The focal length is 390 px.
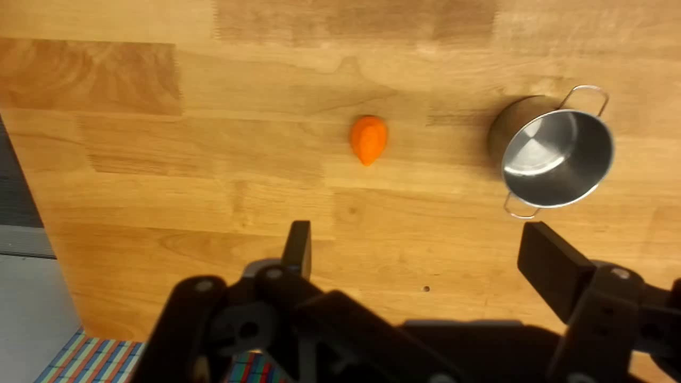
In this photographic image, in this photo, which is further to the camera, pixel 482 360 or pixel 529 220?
pixel 529 220

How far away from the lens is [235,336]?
113mm

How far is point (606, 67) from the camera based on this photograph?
0.375 meters

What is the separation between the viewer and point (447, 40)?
379 mm

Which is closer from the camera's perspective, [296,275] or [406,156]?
[296,275]

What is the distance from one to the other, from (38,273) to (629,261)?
165.2 cm

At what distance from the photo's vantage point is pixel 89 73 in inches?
17.20

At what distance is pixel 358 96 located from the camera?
1.353 ft

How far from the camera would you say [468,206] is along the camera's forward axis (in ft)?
1.501

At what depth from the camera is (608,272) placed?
11.6 centimetres

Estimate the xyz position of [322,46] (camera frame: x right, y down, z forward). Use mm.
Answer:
(-19, -148, 394)

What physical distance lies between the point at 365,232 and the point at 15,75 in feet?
1.461

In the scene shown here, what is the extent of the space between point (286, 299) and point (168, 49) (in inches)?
15.66

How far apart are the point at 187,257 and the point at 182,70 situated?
0.254 meters

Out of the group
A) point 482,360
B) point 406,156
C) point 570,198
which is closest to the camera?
point 482,360

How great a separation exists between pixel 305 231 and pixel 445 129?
31.2cm

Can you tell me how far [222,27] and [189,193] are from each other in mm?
206

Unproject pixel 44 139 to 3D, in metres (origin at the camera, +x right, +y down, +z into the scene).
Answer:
(-0.366, -0.066, 0.482)

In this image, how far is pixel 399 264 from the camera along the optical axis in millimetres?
507

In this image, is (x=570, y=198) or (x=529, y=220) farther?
(x=529, y=220)

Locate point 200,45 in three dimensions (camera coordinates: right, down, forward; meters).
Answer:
(-0.147, -0.155, 0.408)

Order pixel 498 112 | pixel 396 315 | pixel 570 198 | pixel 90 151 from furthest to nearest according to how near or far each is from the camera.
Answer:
pixel 396 315 → pixel 90 151 → pixel 498 112 → pixel 570 198

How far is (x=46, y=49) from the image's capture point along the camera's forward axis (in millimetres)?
430
